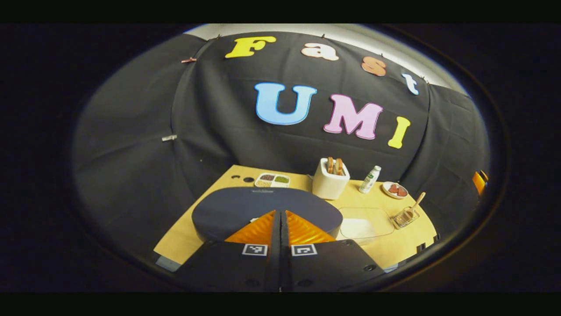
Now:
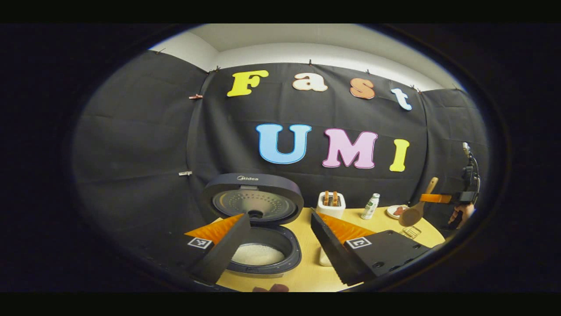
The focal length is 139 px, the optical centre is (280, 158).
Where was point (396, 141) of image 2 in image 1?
[399, 118]
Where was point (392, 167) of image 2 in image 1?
[390, 143]
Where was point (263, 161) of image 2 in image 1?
[259, 120]
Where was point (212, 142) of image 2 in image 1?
[201, 101]
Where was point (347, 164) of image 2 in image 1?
[348, 131]
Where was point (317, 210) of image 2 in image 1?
[318, 177]
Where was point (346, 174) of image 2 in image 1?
[345, 142]
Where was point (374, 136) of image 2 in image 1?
[379, 109]
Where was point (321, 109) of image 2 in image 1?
[329, 75]
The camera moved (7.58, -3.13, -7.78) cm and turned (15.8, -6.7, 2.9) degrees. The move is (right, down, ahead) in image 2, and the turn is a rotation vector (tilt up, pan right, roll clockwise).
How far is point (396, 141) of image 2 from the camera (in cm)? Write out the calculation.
Same point in image 1: (399, 118)
Lens distortion: too large to triangulate
Estimated depth ≈ 67.5 cm
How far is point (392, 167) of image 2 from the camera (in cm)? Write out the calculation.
Same point in image 1: (390, 143)
Lens distortion: too large to triangulate
Estimated depth ≈ 69.7 cm
